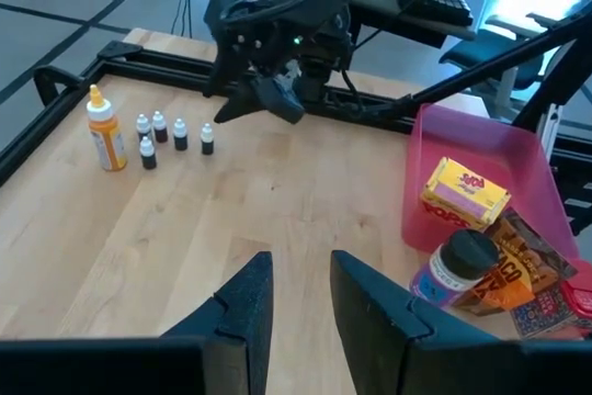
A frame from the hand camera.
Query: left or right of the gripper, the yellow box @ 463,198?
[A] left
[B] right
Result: B
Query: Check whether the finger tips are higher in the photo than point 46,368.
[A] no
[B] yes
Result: B
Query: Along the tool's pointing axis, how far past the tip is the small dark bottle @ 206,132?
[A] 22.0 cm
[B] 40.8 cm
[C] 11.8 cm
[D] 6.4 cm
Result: B
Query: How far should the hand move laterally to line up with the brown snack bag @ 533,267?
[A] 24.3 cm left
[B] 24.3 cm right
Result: B
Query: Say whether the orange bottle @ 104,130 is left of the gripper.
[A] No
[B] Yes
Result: B
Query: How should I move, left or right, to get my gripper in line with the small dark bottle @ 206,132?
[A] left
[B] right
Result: A
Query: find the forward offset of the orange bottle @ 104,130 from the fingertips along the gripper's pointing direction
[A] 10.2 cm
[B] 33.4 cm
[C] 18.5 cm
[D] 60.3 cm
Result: B
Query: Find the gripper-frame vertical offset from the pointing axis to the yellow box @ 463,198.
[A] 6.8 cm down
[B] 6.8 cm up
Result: A
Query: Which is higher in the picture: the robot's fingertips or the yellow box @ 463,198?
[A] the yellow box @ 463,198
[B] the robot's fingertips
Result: A
